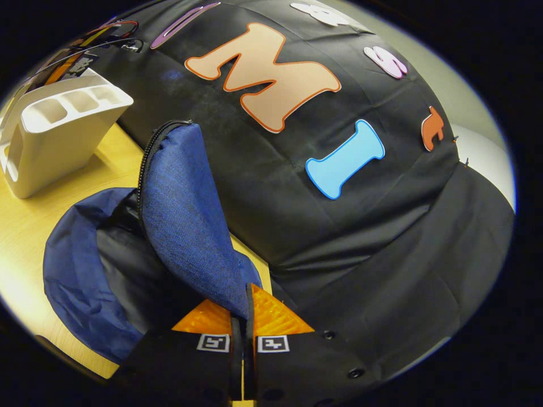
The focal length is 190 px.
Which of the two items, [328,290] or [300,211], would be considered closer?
[300,211]

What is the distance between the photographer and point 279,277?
0.745 m

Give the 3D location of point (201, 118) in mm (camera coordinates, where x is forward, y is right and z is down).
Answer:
(432, -189, -274)

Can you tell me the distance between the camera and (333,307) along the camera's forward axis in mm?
664

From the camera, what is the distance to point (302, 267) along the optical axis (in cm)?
71.8

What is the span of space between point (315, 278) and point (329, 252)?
6.84 inches

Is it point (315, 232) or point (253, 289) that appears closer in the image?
point (253, 289)

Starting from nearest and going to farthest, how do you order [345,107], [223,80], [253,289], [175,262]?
1. [175,262]
2. [253,289]
3. [223,80]
4. [345,107]

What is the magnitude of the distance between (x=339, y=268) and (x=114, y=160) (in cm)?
94.6

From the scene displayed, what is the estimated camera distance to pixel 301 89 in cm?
40.5

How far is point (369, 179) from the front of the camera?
1.882 feet

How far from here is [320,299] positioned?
72.1 cm

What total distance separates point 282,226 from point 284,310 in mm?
525

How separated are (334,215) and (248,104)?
486 millimetres

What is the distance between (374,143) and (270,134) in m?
0.365

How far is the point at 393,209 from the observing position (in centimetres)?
64.4

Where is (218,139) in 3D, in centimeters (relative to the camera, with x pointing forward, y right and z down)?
(46.4, -14.3, -20.5)

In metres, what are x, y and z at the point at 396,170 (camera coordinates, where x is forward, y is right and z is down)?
(0.576, 0.494, -0.144)

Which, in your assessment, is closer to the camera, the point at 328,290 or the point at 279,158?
the point at 279,158

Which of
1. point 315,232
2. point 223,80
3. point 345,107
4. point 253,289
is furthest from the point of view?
point 315,232

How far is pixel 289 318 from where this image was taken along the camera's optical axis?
8.5cm

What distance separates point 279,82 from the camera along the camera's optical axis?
0.390 meters

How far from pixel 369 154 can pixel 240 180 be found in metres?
0.444
